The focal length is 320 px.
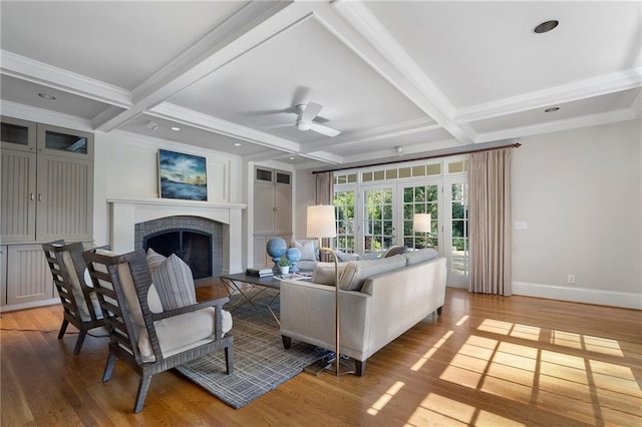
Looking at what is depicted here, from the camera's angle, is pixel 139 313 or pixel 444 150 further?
pixel 444 150

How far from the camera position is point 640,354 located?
2.77 m

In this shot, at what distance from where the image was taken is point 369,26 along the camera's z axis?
2338mm

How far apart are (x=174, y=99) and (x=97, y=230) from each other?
2.37 meters

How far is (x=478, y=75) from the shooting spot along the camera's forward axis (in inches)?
127

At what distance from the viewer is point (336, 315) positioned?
95.2 inches

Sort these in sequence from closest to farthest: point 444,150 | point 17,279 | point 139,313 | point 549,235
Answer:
1. point 139,313
2. point 17,279
3. point 549,235
4. point 444,150

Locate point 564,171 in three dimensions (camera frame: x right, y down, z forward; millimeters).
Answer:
(3533, -605, 4605)

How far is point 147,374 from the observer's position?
1950 mm

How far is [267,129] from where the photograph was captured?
502 centimetres

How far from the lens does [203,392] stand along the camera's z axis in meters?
2.15

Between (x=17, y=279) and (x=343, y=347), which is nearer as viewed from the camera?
(x=343, y=347)

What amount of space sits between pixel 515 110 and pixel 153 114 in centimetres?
443

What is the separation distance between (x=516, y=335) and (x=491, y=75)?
8.73 feet

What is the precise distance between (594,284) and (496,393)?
11.3 ft

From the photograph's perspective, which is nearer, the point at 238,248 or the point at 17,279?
the point at 17,279

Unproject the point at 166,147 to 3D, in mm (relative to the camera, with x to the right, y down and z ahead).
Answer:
(-2662, -1128, 5445)

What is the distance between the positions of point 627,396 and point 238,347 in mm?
2900

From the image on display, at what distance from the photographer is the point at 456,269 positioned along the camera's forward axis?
18.5ft

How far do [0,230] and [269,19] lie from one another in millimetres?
4229

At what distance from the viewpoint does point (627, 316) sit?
3.84 m

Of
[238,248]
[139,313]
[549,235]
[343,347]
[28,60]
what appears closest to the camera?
[139,313]

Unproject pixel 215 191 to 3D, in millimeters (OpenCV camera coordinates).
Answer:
(-2084, -425, 6242)
